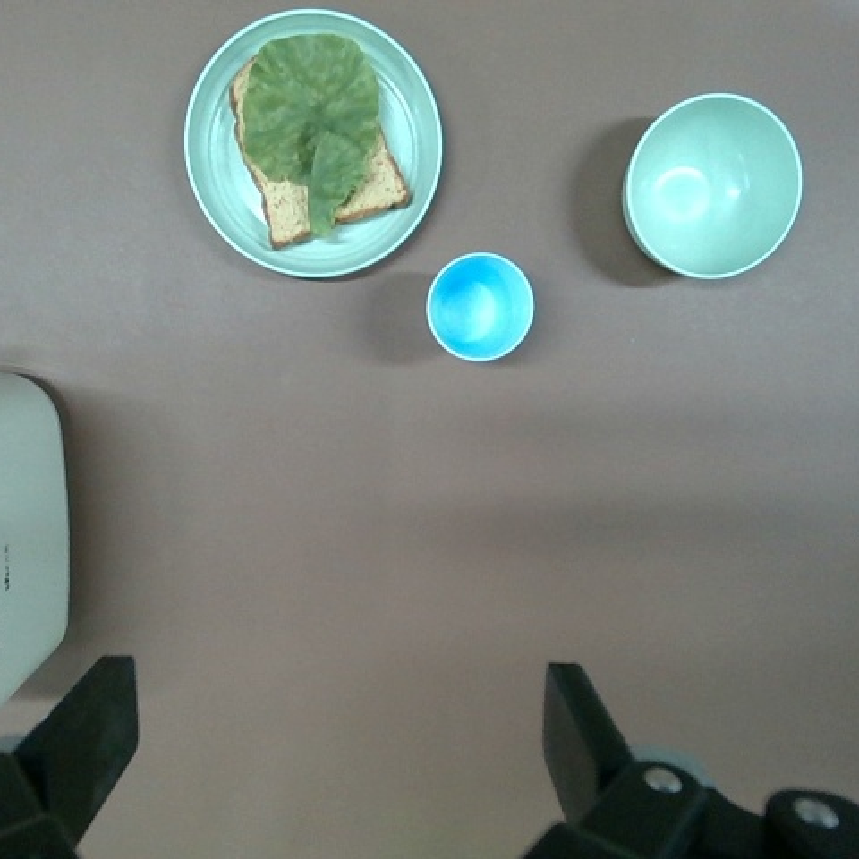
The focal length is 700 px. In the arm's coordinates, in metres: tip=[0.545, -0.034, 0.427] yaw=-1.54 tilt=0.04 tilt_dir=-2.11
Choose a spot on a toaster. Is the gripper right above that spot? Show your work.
Toaster: at (6, 539)
Going straight down, the gripper lands at: (357, 455)
Offset right in the picture: about -0.241 m
Offset up in the picture: about -0.036 m
Picture right, in the arm's axes = (cos(yaw), sin(yaw)) = (cos(-1.54), sin(-1.54)) = (0.031, -1.000)
Picture up, in the arm's axes = (-sin(yaw), cos(yaw)) = (1.000, 0.031)
Move = offset right * picture right + offset up * picture up = -0.241 * (0.031, -1.000) + (-0.036) * (1.000, 0.031) = (-0.043, 0.240) m
Target = tip + move = (0.545, -0.034) + (-0.043, 0.240) = (0.502, 0.206) m
Distance to move = sqrt((-0.043)^2 + 0.240^2) = 0.244 m
Lined up (within 0.02 m)? 0.244 >= 0.02, so no
